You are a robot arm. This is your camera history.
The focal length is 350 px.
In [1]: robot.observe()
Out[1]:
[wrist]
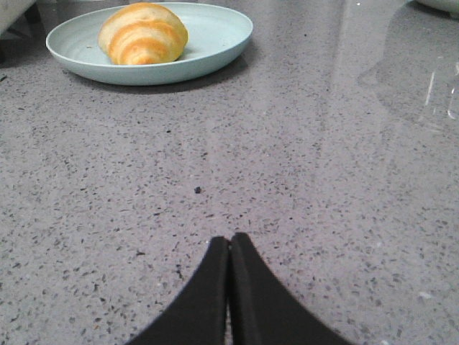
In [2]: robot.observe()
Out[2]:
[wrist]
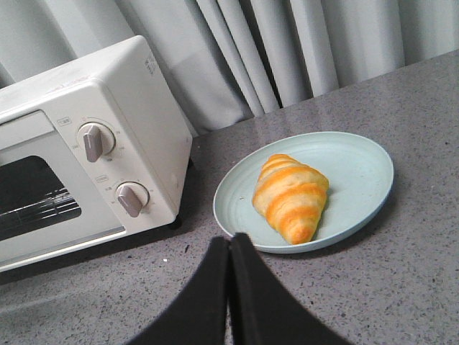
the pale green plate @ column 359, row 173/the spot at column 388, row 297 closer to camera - the spot at column 388, row 297
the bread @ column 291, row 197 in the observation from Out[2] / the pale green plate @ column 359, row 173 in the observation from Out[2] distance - 9.9 cm
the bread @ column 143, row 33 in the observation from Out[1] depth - 31.3 cm
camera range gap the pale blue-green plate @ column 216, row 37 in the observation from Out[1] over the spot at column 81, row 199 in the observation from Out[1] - 19.9 cm
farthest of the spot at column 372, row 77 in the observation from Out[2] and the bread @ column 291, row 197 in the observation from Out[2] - the spot at column 372, row 77 in the observation from Out[2]
